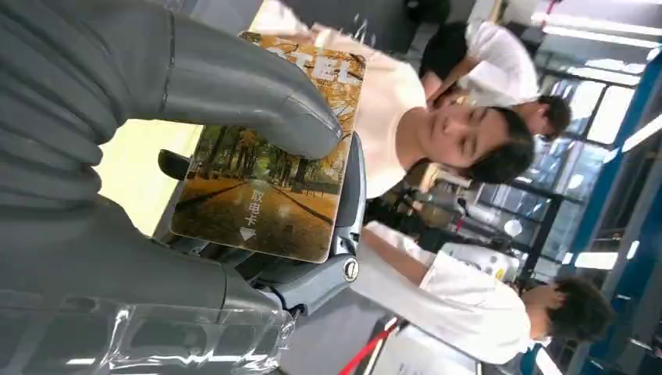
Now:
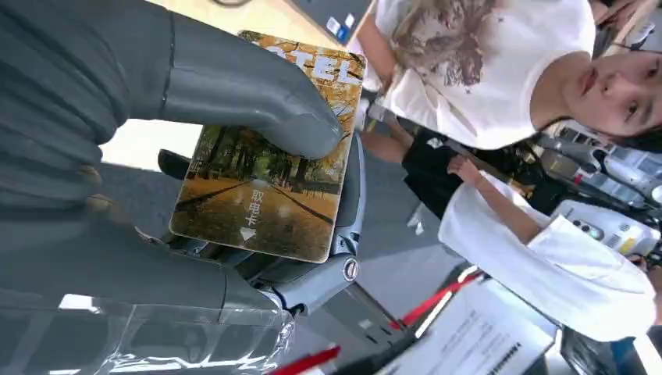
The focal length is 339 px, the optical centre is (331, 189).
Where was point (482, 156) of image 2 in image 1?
[371, 216]
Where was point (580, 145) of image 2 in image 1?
[446, 194]
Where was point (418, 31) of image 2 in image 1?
hidden
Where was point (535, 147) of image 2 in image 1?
[413, 203]
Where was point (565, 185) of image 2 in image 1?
[442, 231]
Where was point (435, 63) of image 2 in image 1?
hidden
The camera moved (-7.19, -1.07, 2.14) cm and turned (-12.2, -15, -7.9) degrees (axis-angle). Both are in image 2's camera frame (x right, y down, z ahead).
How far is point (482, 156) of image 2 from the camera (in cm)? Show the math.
In image 1: (371, 216)
Lens distortion: small
Corrected for the turn = (371, 216) rotated by (12.2, 15, 7.9) degrees = (467, 155)
Disparity in x = 467 - 482 = -15 px
Pixels from centre = 467 - 331 = 136 px
Depth = (focal length * move right - pixels from centre * move ahead) / disparity = (339 * (-7.19) - 136 * 2.14) / (-15) = (-2437.41 - 291.04) / (-15) = -2728.45 / (-15) = 181.9 cm
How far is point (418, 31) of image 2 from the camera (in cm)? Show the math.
In image 1: hidden, so can't triangulate
Depth by eye ≈ 86.6 cm
